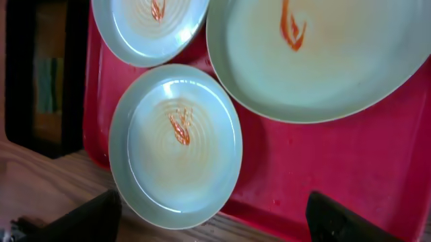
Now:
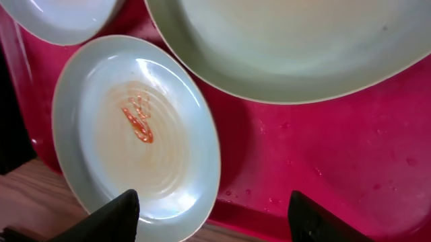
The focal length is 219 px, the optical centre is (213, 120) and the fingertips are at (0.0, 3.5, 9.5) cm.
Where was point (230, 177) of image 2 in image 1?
[244, 181]
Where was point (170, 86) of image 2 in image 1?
[211, 104]
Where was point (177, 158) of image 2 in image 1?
[205, 159]
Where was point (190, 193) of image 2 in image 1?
[210, 188]
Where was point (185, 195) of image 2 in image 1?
[206, 190]
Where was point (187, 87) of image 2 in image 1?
[223, 106]
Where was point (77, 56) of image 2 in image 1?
[147, 75]
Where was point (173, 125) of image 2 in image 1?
[207, 133]
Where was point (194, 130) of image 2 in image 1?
[223, 137]
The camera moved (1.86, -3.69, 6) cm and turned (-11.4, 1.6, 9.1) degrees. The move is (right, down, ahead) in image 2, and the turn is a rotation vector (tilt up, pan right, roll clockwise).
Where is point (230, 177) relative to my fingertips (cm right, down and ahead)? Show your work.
Same point in image 1: (244, 181)
Lens distortion: small
Corrected for the turn = (244, 181) rotated by (11.4, -1.6, -9.1) degrees = (242, 131)
Disparity in y = 131 − 177 = -46 px
Pixels from centre = 131 − 120 = 11 px
Depth = (focal length × move down − pixels from centre × move ahead) ÷ disparity = (219 × (-3.69) − 11 × 6) ÷ (-46) = (-808.11 − 66) ÷ (-46) = -874.11 ÷ (-46) = 19.0 cm
Right of the camera = (x − centre x) × depth ÷ focal length = (230 − 213) × 19.0 ÷ 219 = 1.5 cm
Down from the camera = (y − centre y) × depth ÷ focal length = (177 − 120) × 19.0 ÷ 219 = 4.9 cm
Offset = (right, down, depth) − fingertips = (1.5, 4.9, 19.0) − (0.0, 3.5, 9.5) = (1.5, 1.4, 9.5) cm
Between the fingers? no
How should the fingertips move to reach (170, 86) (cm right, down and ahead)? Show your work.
Same point in image 1: (211, 104)
Lens distortion: small
Corrected for the turn = (211, 104) rotated by (11.4, -1.6, -9.1) degrees = (199, 60)
Disparity in x = 199 − 170 = 29 px
Pixels from centre = 199 − 213 = -14 px
Depth = (focal length × move right − pixels from centre × move ahead) ÷ disparity = (219 × 1.86 − (-14) × 6) ÷ 29 = (407.34 − (-84)) ÷ 29 = 491.34 ÷ 29 = 16.9 cm
Right of the camera = (x − centre x) × depth ÷ focal length = (170 − 213) × 16.9 ÷ 219 = -3.3 cm
Down from the camera = (y − centre y) × depth ÷ focal length = (86 − 120) × 16.9 ÷ 219 = -2.6 cm
Offset = (right, down, depth) − fingertips = (-3.3, -2.6, 16.9) − (0.0, 3.5, 9.5) = (-3.3, -6.1, 7.4) cm
Between the fingers? no
